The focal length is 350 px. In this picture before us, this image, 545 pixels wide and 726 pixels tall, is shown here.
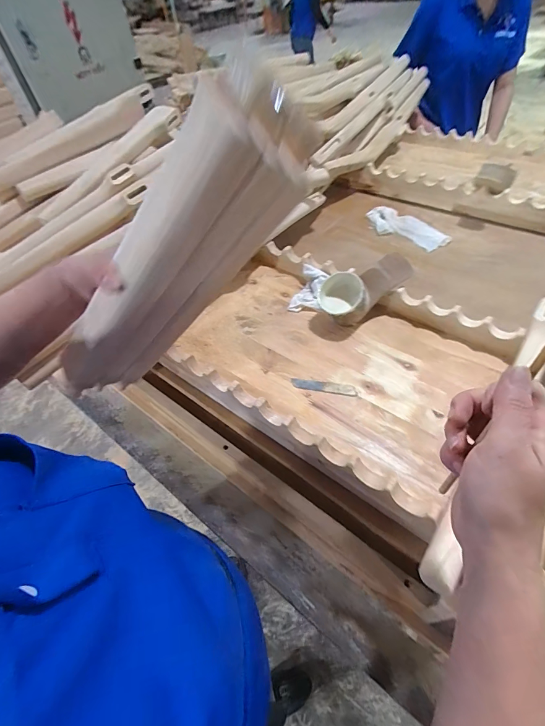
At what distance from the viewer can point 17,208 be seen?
73.8cm

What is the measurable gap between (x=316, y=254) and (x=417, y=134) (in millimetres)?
657

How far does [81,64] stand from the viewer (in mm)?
1282

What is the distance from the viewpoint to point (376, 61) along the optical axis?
124.2 centimetres

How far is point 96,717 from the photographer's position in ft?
0.565

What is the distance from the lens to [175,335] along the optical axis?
411 millimetres

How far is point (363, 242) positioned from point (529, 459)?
0.747 m

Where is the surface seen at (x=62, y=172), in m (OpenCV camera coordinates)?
(-0.449, -0.405, 0.746)

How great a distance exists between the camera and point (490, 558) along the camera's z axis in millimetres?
194

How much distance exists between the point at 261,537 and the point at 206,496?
127 millimetres

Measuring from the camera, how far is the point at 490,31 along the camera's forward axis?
1184mm

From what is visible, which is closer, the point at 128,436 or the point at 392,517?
the point at 392,517

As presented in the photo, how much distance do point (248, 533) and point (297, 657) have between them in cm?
76.8

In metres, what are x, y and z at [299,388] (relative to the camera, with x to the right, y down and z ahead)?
(0.044, 0.040, 0.556)

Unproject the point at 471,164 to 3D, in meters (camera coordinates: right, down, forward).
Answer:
(0.584, -0.585, 1.029)

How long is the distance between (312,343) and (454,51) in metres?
1.334

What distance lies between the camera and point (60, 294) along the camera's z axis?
37.3cm

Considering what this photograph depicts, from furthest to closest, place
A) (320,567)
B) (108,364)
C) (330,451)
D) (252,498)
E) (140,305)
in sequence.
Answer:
(252,498) → (320,567) → (330,451) → (108,364) → (140,305)

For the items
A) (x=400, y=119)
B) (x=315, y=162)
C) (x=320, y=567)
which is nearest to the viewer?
(x=320, y=567)

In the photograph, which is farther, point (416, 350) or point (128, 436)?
point (128, 436)

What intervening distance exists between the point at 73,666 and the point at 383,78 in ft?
5.144

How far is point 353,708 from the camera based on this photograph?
0.971m

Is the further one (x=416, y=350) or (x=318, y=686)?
(x=318, y=686)
